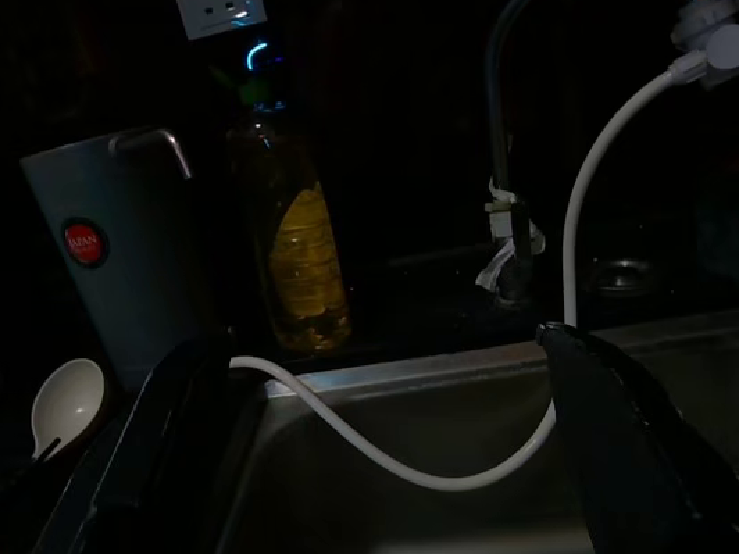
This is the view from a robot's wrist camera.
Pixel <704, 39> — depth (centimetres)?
39.0 centimetres.
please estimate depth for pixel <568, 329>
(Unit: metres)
0.103 metres.
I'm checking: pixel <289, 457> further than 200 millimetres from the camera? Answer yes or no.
Yes.
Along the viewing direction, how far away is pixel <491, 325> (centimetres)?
55.2 centimetres.
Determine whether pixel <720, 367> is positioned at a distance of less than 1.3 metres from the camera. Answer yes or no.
Yes.
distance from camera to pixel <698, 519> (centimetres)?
6.5 centimetres.
